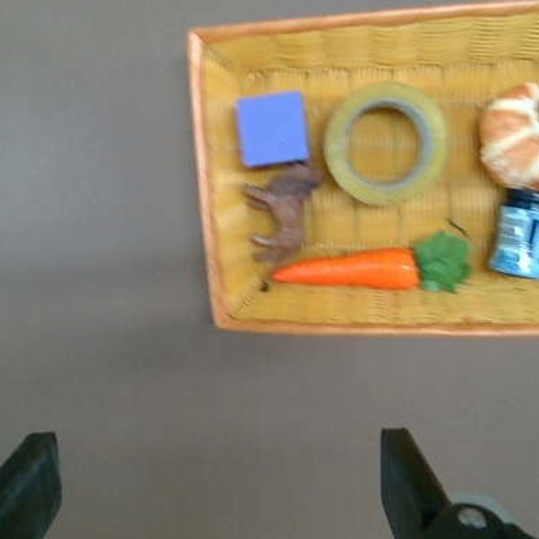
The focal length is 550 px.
If this photo were mirrored left-to-right, would the croissant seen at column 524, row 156 appear on the right or left of the purple cube seen at column 272, row 118?
left
Would pushing the croissant away from the tape send it rightward in this image?
yes
Which direction, as seen by the camera, would carry the tape toward the purple cube seen at column 272, row 118 rather than away from it: left or right?
left
